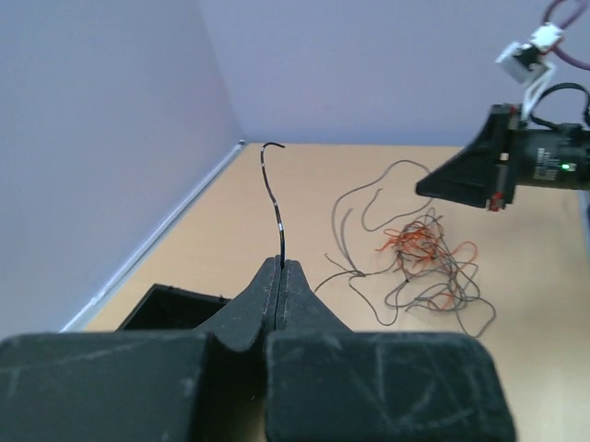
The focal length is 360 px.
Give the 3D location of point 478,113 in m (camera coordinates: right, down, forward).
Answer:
(0.360, -0.223, 0.710)

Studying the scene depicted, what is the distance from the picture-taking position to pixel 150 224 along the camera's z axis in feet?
2.455

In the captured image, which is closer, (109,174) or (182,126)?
(109,174)

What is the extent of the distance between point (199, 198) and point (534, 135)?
0.652m

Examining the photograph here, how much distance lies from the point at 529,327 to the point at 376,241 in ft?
0.791

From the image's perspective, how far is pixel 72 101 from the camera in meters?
0.569

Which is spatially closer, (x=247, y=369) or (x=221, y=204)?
(x=247, y=369)

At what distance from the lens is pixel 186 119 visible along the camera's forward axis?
0.800 metres

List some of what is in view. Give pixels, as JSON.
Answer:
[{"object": "dark wire", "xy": [279, 221]}]

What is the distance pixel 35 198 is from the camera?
54.1 centimetres

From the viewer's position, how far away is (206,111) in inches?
33.56

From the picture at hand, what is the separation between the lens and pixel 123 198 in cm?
68.2

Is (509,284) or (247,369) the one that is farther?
(509,284)

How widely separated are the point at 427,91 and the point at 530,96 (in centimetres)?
42.9

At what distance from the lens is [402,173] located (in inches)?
28.23

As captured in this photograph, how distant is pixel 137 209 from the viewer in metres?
0.714

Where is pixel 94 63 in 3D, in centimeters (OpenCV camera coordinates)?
(-33.8, -27.0, 59.3)

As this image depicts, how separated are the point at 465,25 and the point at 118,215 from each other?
713 millimetres
